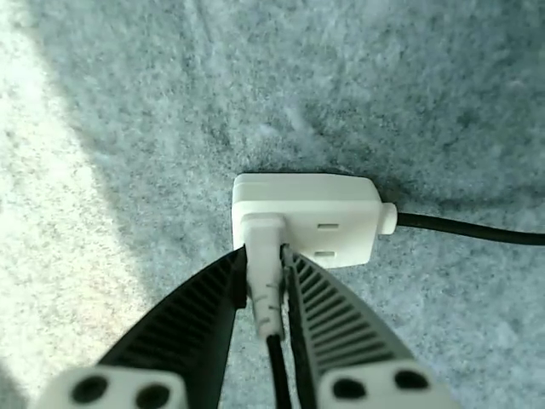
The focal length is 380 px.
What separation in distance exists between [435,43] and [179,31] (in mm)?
76

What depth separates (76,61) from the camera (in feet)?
0.376

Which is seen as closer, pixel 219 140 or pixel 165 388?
pixel 165 388

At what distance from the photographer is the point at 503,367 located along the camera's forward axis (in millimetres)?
180

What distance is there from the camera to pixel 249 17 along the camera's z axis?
11.1 centimetres

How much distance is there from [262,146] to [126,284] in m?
0.076

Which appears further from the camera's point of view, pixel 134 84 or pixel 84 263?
pixel 84 263

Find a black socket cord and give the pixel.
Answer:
(468, 228)

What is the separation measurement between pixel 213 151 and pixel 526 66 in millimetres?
103

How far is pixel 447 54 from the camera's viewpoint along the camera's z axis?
11.8cm

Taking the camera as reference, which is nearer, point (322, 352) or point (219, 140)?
point (322, 352)

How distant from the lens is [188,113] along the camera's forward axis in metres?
0.123

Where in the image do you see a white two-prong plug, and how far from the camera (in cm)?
(262,232), 12.4 cm

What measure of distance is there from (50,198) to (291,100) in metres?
0.089

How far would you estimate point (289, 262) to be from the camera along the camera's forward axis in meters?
0.115

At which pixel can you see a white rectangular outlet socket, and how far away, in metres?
(327, 200), 0.125 metres

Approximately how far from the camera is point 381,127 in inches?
5.01

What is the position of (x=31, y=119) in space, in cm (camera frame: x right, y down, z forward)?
(-7.6, -2.6, 12.1)

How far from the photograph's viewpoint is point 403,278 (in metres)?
0.155

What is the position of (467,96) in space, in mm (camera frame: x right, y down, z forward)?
(63, -34, 124)
